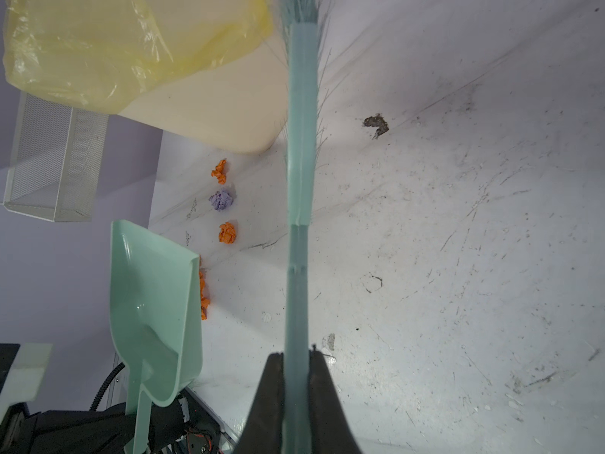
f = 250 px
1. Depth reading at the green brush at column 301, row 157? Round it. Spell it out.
nine centimetres
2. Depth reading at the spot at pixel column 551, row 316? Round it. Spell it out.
twenty-one centimetres
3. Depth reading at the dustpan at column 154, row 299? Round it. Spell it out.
twenty-five centimetres
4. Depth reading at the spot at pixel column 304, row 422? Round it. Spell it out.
seven centimetres
